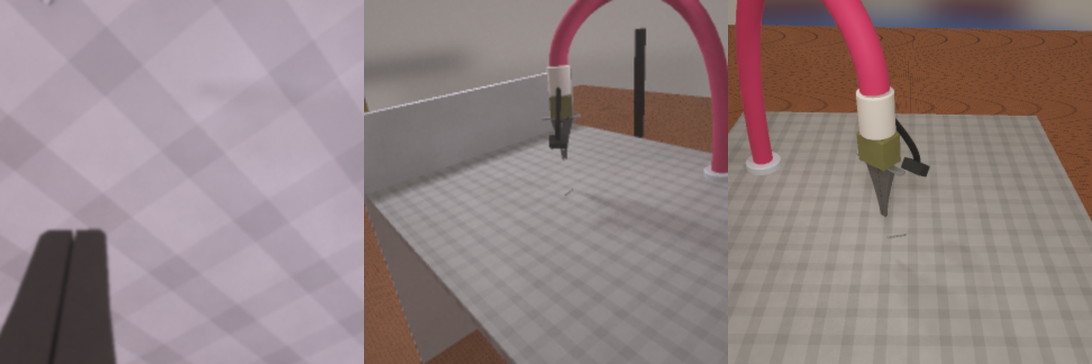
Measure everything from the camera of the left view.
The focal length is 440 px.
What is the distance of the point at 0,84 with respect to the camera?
0.17m

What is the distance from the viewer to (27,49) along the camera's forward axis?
16.1cm

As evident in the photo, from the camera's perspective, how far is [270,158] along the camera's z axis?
202mm

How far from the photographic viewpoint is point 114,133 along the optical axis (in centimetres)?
18.6

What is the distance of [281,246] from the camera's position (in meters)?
0.24

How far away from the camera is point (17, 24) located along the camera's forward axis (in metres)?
0.15

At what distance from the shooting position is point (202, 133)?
0.19 metres

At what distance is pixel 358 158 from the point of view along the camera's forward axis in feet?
0.68
